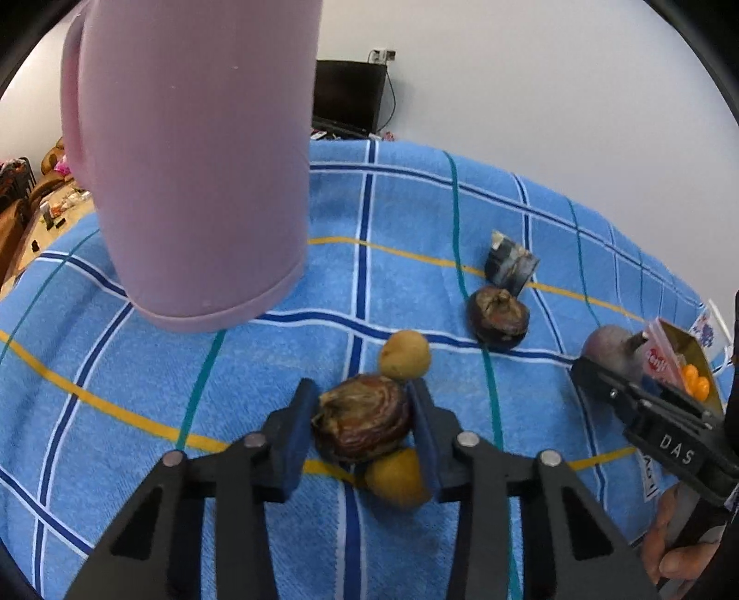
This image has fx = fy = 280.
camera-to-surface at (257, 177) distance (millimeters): 107
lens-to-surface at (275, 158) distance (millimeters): 108
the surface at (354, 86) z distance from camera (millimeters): 1227
